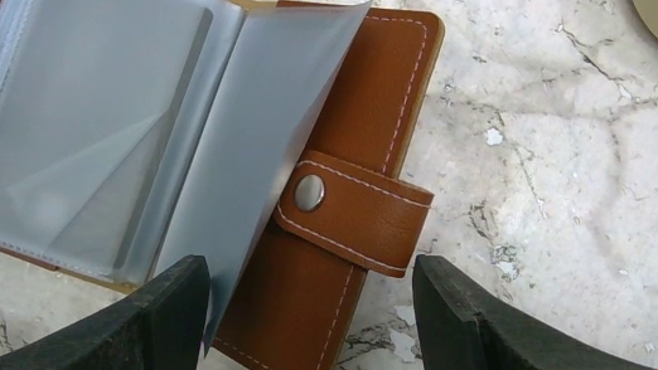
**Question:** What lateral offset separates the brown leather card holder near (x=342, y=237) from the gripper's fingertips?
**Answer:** right by 0.8 centimeters

